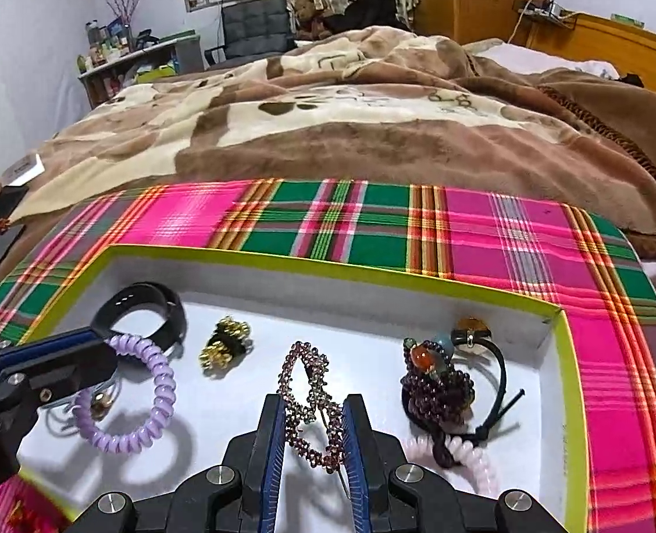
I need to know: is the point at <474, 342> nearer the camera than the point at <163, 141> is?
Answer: yes
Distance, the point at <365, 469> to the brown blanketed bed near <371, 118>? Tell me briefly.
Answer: I get 0.621 metres.
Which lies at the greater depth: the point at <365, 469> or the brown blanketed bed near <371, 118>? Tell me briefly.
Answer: The brown blanketed bed near <371, 118>, by depth.
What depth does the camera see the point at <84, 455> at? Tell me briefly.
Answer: About 0.131 metres from the camera.
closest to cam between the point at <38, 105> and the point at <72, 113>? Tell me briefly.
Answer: The point at <38, 105>, it seems.
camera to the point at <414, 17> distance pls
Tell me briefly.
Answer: That's 1.955 metres.
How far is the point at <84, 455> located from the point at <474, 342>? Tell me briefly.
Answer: 0.205 metres
